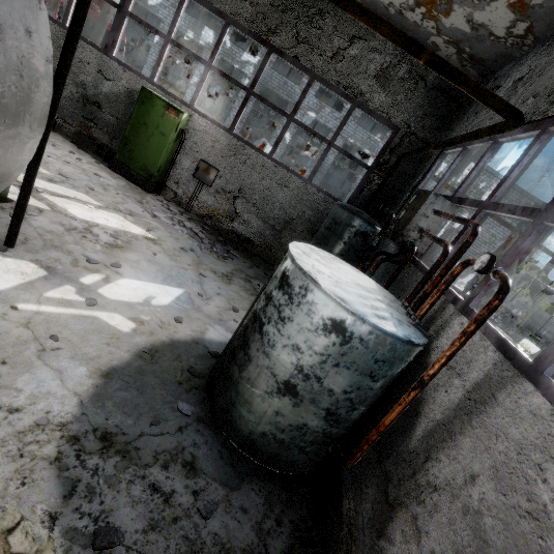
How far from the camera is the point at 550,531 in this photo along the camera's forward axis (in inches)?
67.4

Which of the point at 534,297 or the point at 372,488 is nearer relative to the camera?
the point at 372,488

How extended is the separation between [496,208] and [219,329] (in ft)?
14.6

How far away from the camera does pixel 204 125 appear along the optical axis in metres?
9.51

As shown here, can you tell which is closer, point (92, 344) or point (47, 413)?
point (47, 413)

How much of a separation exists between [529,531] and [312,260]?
9.33ft

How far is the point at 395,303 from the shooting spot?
14.2ft

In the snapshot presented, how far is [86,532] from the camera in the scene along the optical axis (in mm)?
2494

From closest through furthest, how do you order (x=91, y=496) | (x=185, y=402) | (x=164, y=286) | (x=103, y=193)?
(x=91, y=496) → (x=185, y=402) → (x=164, y=286) → (x=103, y=193)

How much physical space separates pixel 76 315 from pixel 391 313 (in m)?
3.92

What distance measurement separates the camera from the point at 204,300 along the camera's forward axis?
20.6 ft

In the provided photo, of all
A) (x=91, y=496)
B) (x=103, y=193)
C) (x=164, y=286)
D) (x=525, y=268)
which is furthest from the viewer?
(x=525, y=268)

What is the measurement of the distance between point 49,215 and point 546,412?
7.16 m

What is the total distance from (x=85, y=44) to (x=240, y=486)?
11.6 meters

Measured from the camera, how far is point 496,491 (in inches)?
82.5

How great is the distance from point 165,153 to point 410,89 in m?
6.80

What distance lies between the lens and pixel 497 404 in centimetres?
245

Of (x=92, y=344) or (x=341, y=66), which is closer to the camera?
(x=92, y=344)

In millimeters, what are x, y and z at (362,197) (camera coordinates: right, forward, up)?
(2471, 9429, 2280)

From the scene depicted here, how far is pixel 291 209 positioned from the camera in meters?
9.82

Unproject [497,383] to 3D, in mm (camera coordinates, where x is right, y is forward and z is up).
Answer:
(1737, 2559, -839)

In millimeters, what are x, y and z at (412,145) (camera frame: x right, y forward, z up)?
(3670, 8866, 3547)

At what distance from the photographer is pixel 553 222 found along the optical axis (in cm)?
306
